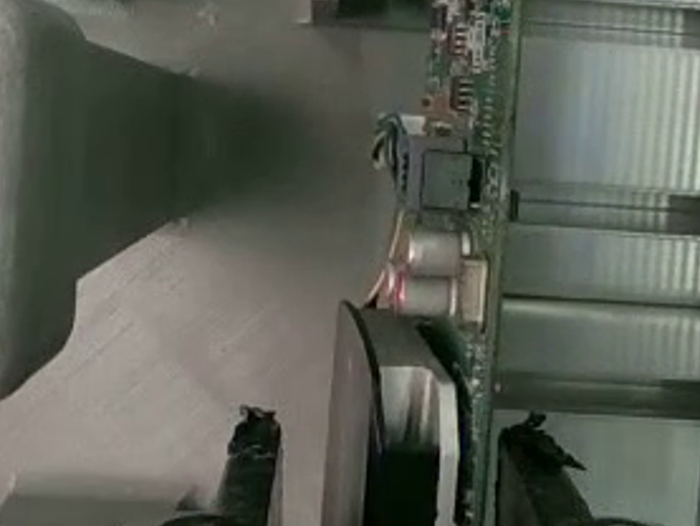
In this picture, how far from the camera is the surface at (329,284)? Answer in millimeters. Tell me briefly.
It's 210mm away.
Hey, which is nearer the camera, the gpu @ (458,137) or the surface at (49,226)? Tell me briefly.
The surface at (49,226), by the look of it.
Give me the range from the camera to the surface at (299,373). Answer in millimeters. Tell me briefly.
The depth is 213mm.
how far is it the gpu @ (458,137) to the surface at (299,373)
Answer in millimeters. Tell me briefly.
I get 88mm.
